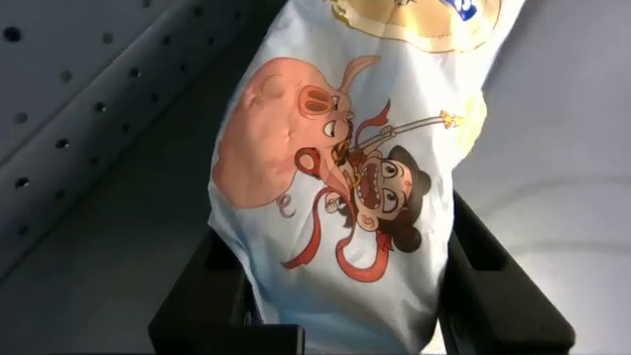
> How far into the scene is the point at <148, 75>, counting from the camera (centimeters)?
19.2 cm
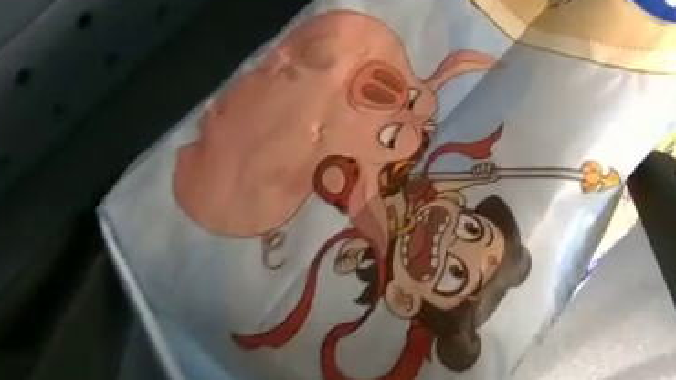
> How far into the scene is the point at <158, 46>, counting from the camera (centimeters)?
23.4 cm
